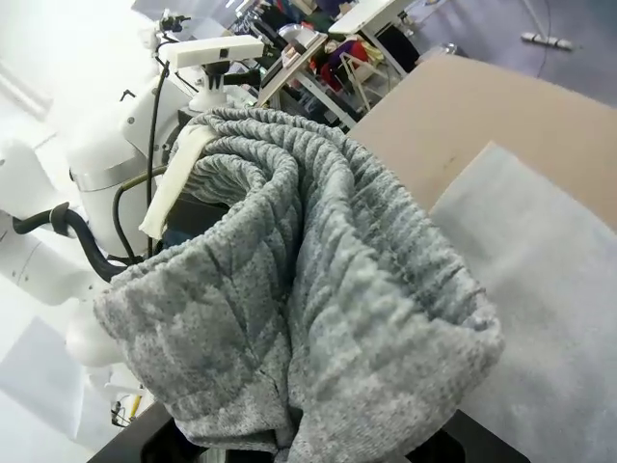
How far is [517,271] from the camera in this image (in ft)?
0.85

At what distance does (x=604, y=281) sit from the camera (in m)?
0.19

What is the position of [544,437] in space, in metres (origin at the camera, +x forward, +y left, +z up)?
(0.168, -0.157, -0.132)

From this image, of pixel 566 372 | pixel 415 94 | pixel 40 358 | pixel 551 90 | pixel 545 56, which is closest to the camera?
pixel 566 372

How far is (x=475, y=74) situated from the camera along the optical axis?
450 millimetres

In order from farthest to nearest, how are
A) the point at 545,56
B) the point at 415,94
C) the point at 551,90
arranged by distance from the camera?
the point at 545,56 → the point at 415,94 → the point at 551,90

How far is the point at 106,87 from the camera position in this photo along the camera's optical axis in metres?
3.26

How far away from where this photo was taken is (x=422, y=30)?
3130mm

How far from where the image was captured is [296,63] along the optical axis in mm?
1906

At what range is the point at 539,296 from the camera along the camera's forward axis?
0.23 m

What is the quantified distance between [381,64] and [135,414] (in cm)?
301.6

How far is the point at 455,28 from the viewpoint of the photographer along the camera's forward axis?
256.4cm

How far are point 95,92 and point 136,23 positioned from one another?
91.4cm

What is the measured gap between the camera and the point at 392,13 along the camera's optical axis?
52.51 inches

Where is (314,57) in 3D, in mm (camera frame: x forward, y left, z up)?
(3242, -58, 1857)

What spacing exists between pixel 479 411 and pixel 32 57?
4.79 metres

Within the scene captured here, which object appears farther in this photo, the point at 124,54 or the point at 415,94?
the point at 124,54

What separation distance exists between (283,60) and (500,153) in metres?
2.19

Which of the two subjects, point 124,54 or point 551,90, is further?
point 124,54

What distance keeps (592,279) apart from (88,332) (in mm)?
745

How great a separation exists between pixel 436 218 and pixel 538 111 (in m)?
0.18

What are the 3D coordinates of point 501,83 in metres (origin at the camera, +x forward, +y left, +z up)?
(0.395, -0.263, 0.214)

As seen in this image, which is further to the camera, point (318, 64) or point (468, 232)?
point (318, 64)
